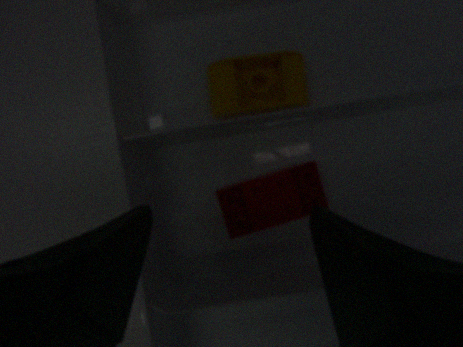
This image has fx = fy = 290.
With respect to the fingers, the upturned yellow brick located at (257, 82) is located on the right.
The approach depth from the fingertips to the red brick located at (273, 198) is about 19 mm.
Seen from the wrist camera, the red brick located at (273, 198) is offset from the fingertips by 26 mm right.
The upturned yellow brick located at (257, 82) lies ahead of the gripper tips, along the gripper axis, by 70 mm.
